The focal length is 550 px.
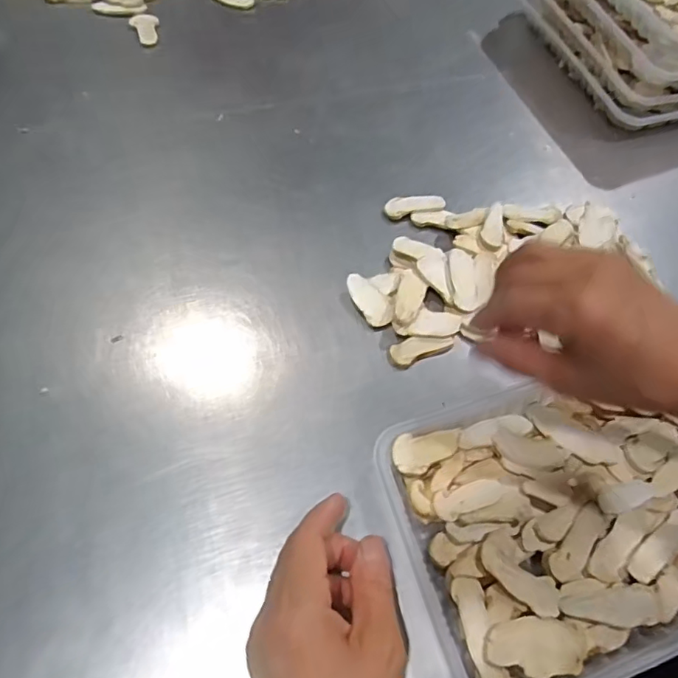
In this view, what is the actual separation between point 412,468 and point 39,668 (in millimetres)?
217

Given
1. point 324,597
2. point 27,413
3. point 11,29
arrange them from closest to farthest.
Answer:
point 324,597 < point 27,413 < point 11,29

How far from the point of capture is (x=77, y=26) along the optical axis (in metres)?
0.57

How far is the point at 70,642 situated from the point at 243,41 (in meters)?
0.53

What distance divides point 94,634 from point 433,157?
422mm

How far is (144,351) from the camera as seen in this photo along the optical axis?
1.279 feet

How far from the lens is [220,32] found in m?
0.57

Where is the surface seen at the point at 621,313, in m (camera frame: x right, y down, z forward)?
(0.131, -0.012, 0.243)

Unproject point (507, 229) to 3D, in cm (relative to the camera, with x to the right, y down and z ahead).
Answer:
(13.8, -8.9, 43.6)

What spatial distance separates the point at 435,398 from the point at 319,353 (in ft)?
0.28

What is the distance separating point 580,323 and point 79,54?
54.4 cm

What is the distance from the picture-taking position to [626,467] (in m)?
0.33

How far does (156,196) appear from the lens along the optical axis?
18.19 inches

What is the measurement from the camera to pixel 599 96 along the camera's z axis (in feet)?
1.66

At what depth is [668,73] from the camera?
45.2 cm

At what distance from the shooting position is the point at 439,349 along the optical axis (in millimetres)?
383

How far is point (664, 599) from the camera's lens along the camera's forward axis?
296mm

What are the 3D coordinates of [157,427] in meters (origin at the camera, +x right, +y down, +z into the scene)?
(-0.115, 0.056, 0.368)

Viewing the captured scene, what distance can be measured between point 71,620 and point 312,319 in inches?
8.76

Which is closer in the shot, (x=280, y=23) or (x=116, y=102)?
(x=116, y=102)

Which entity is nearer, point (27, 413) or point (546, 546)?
point (546, 546)

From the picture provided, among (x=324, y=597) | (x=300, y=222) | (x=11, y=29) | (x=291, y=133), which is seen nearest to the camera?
(x=324, y=597)

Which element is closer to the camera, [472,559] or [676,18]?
[472,559]
